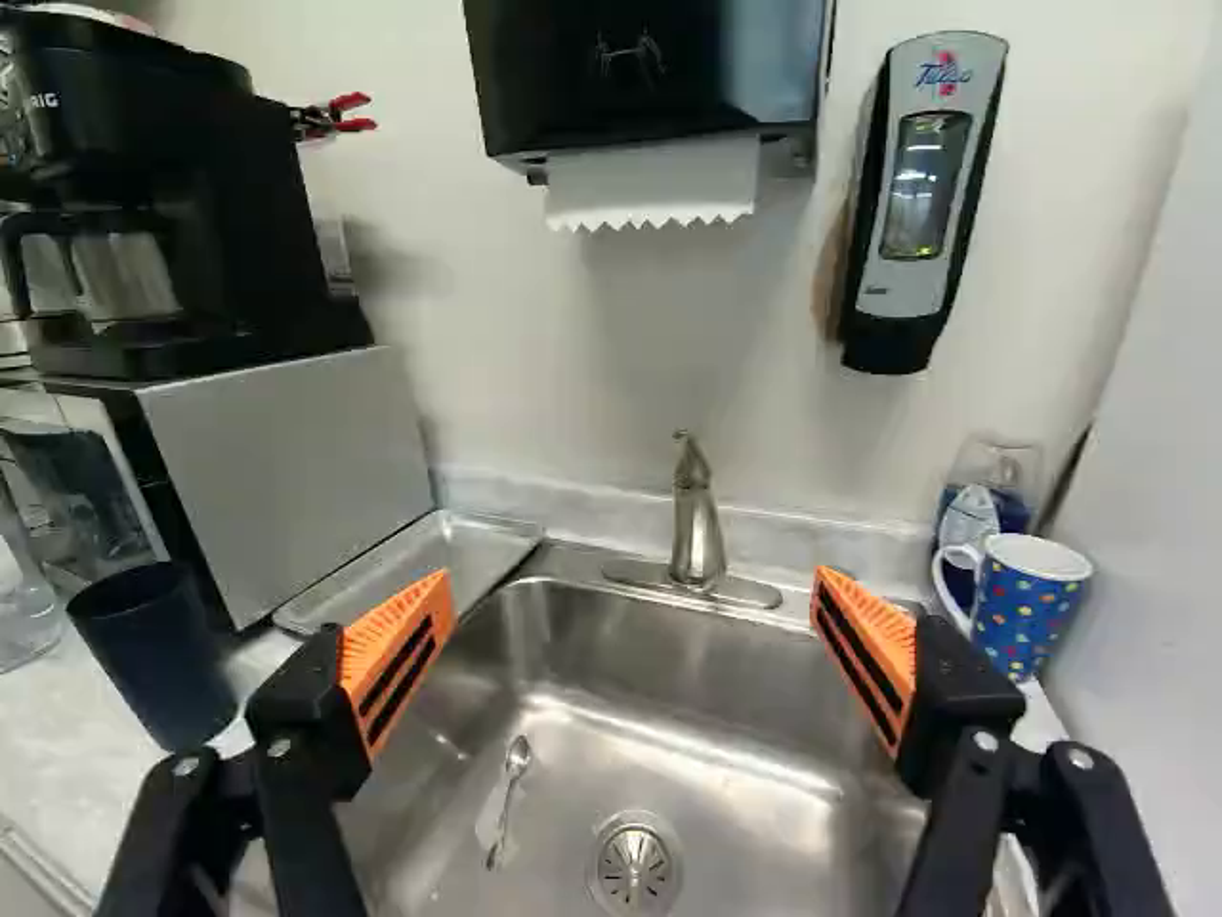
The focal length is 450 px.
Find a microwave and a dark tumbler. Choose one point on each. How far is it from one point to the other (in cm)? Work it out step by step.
Microwave: at (260, 476), depth ≈ 53.1 cm
Dark tumbler: at (142, 621), depth ≈ 36.8 cm
Difference across the image ≈ 12.4 cm
Depth difference = 53.1 − 36.8 = 16.3 cm
Total distance = √(difference across the image² + depth difference²) = √(12.4² + 16.3²) = 20.5 cm
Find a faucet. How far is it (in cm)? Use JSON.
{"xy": [697, 568], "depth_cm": 62.6}
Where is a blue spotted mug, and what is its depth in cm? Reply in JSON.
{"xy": [1033, 581], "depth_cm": 42.8}
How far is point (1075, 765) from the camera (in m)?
0.096
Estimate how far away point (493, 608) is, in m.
0.623
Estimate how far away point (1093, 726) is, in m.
0.390
